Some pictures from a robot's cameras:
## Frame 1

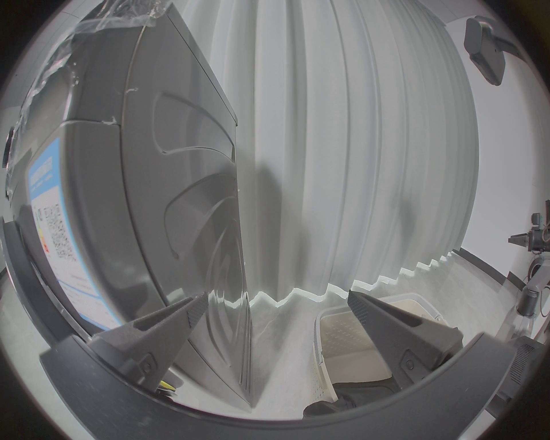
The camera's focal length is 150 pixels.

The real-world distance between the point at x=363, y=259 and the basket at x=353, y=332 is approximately 51cm.
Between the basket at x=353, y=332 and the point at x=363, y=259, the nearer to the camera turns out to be the basket at x=353, y=332.
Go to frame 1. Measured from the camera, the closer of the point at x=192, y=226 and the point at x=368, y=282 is the point at x=192, y=226.
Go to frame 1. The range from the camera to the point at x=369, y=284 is 82cm.
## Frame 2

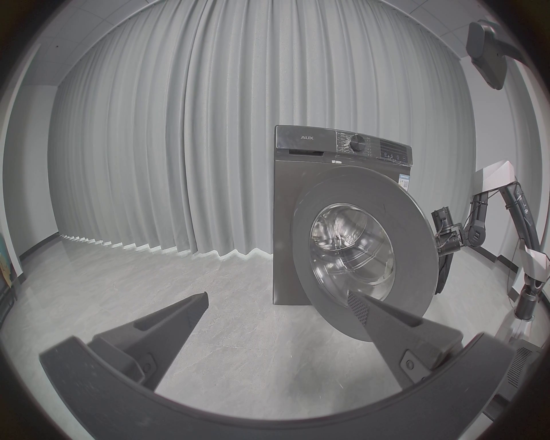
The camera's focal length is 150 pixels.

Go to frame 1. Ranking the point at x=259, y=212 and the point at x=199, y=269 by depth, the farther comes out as the point at x=259, y=212.
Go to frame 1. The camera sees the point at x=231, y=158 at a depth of 31cm.
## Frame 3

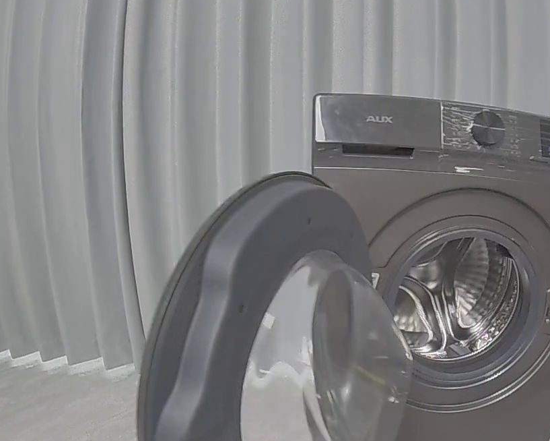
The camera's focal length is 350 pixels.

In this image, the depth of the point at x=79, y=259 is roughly 127cm.
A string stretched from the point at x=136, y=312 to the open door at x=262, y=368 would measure 105cm.
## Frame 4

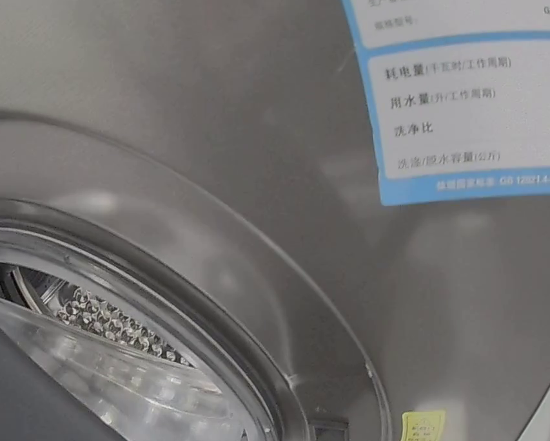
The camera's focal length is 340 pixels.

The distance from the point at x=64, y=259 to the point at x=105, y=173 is 6cm.
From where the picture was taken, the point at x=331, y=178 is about 9cm away.
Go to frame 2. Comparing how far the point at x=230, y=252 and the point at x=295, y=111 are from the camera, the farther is the point at x=230, y=252.
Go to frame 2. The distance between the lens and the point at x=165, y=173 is 93cm.
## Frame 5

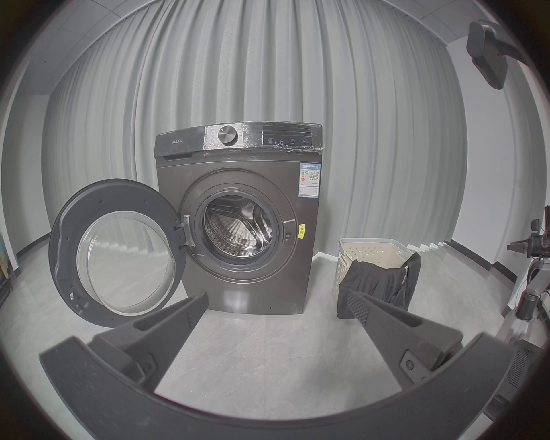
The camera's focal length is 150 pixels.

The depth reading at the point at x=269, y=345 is 53cm.
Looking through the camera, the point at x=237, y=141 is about 42cm away.
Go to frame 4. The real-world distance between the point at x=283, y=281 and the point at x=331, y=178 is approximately 4cm.
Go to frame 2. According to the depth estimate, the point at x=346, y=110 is 85cm from the camera.
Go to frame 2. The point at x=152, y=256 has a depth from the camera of 108cm.
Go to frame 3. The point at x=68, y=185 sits 123cm from the camera.
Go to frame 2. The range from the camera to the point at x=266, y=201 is 107cm.
